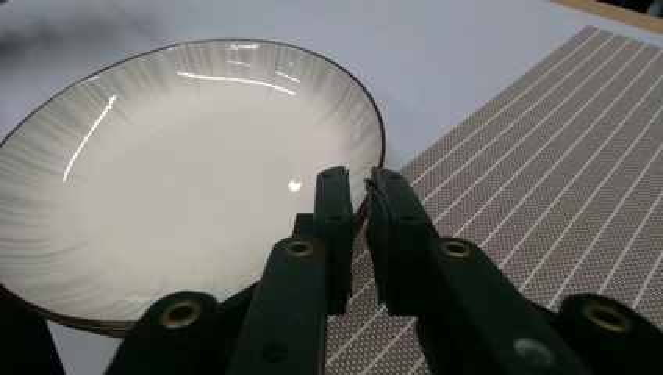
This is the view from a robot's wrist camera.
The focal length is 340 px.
As for the placemat seen at (549,157) and the spot at (380,350), the farther away is the placemat seen at (549,157).
The plate seen at (179,174) has a depth from the camera of 20 centimetres.
The Euclidean distance from the plate seen at (179,174) to the spot at (482,271) measures 19 centimetres.
The camera is separated from the spot at (482,271) by 6 centimetres.
The spot at (563,157) is at a depth of 21 centimetres.
The spot at (638,283) and the spot at (280,121) differ in depth, and the closer of them is the spot at (638,283).
The spot at (462,210) appears at a camera distance of 19 centimetres.
Going straight from the spot at (380,350) to the placemat seen at (549,157) covers 16 centimetres.
